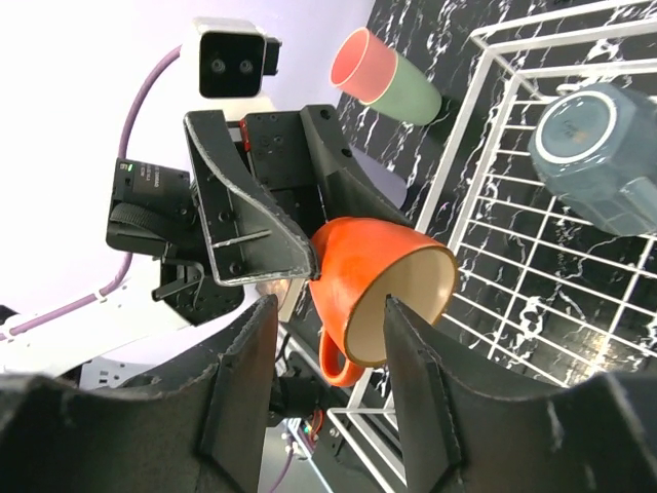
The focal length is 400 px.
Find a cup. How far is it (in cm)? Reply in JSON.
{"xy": [368, 69], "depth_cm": 49.1}
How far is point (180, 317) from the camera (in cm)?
36.6
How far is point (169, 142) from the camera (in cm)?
71.5
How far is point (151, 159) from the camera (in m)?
0.71
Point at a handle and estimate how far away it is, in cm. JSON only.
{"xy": [341, 377], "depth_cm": 17.6}
